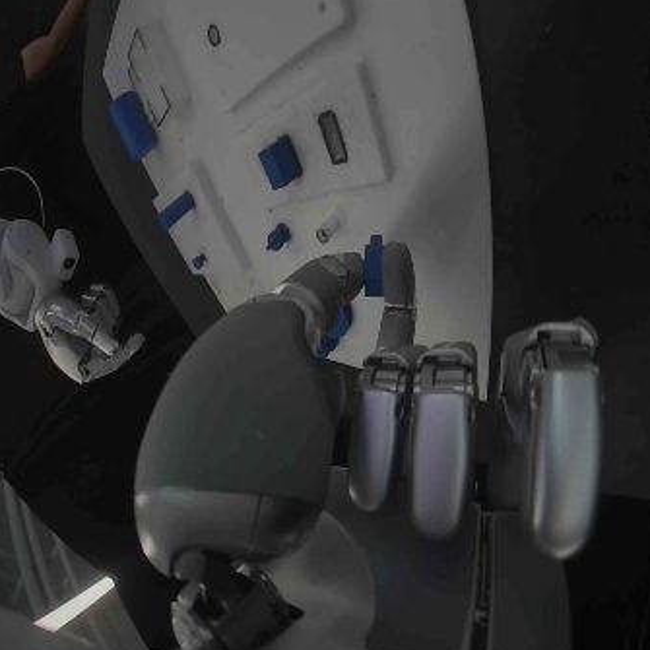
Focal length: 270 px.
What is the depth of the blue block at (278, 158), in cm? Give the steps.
Physical size ≈ 2.0 cm
Edge pixels: (272, 146), (289, 180)
Size in the image = sqrt((289 - 272)^2 + (180 - 146)^2) = 38 px
Depth = focal length * physical size / size in the image = 270 * 2.0 / 38 = 14.2 cm
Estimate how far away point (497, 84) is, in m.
0.09
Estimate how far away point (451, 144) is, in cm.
11.0
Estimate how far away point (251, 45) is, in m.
0.12
